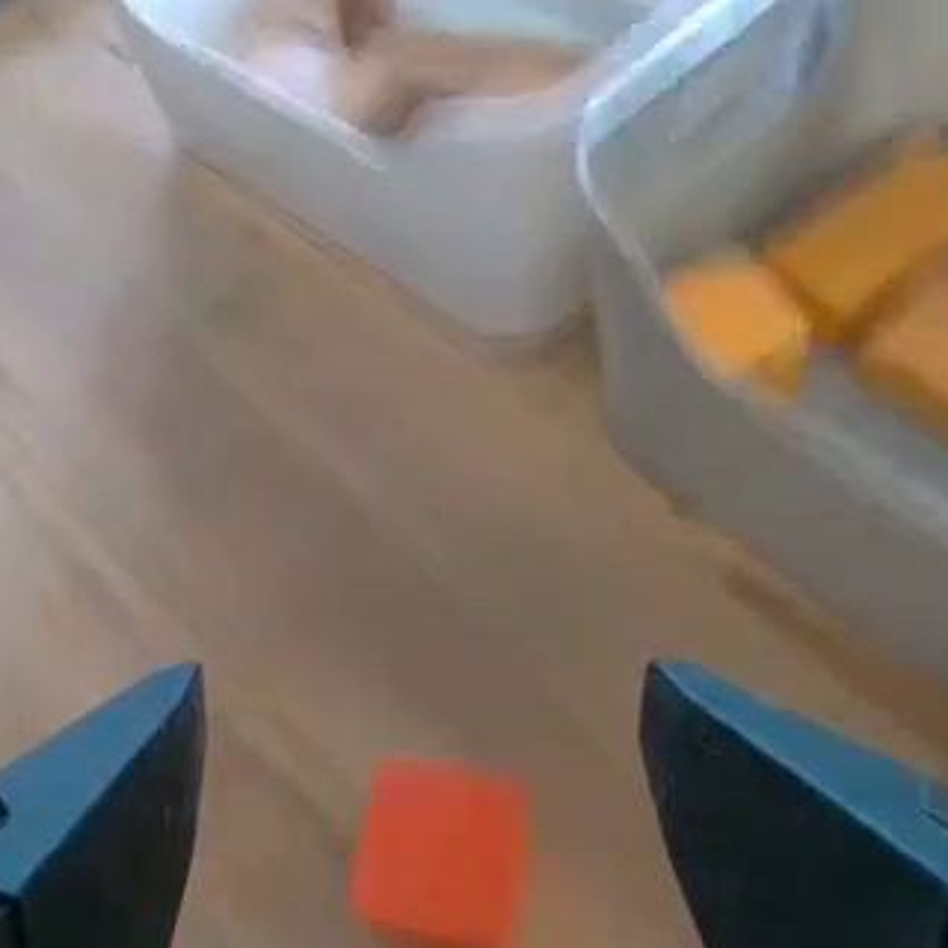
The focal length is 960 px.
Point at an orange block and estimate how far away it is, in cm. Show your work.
Position in the image: (436, 878)
Edge pixels: (426, 937), (464, 766)
Size in the image = √((464 - 426)² + (937 - 766)²) = 175 px
Physical size ≈ 3.1 cm
Depth = focal length · physical size / size in the image = 960 · 3.1 / 175 = 17.0 cm
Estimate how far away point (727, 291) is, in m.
0.221
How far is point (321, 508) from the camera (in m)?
0.254
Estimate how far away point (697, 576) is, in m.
0.223
